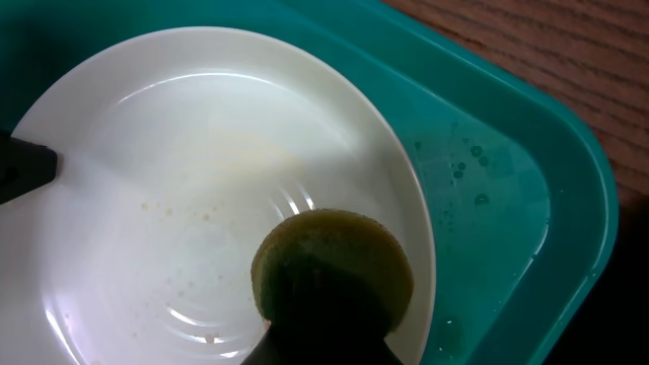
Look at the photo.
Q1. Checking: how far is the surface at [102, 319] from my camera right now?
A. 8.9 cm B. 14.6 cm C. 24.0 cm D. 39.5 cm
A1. B. 14.6 cm

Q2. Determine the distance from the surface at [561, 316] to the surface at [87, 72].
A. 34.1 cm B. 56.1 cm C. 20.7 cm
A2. C. 20.7 cm

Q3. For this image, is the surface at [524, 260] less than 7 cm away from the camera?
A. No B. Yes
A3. A. No

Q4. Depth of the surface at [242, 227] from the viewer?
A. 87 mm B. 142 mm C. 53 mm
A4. B. 142 mm

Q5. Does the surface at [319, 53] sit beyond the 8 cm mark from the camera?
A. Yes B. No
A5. A. Yes

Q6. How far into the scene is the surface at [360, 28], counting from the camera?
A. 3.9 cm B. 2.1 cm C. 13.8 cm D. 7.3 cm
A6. C. 13.8 cm

